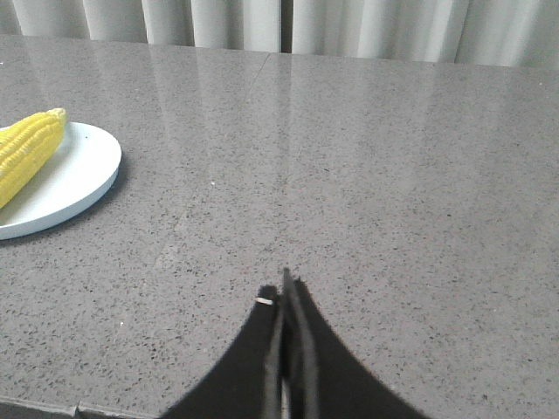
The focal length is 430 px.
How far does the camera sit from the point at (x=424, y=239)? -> It's roughly 36.0 cm from the lens.
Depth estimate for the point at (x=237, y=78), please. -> Roughly 64.1 cm.
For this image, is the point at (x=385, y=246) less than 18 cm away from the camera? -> No
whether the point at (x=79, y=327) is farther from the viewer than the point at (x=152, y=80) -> No
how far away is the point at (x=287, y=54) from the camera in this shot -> Its depth is about 73.0 cm.
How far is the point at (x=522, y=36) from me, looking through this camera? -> 68.0 cm from the camera.
